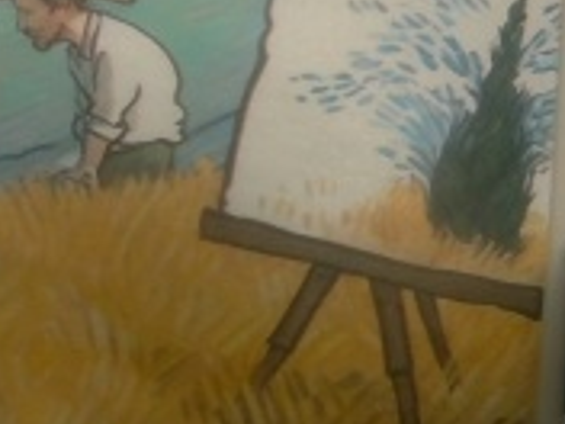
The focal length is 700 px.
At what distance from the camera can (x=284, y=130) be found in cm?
7.7

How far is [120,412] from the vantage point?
77 mm

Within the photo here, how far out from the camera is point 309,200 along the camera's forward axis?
7.8 centimetres

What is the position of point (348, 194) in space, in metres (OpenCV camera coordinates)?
(0.007, -0.002, 0.079)

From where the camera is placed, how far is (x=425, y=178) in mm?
80

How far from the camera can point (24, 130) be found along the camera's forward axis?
0.241 feet

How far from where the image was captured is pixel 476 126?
81 millimetres

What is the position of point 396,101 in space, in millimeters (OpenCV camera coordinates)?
(12, -12, 79)

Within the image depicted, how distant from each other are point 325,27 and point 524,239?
3.2 cm

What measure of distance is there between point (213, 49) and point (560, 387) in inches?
2.16

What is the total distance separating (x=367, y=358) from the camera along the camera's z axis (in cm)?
7.9

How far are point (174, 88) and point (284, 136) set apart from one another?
0.043 feet

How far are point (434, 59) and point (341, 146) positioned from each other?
0.014m

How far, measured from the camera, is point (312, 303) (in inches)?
3.08

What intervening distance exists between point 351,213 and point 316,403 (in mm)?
21

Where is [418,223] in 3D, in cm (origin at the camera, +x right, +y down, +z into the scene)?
(1.5, 0.1, 8.0)

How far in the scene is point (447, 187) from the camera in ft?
0.264
